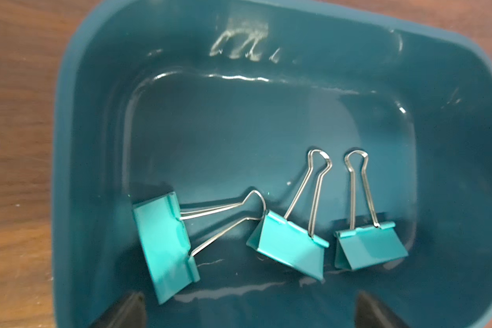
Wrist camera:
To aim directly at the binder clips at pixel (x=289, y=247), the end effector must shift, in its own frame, down.
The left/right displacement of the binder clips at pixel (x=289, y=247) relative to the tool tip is 29 mm to the right.
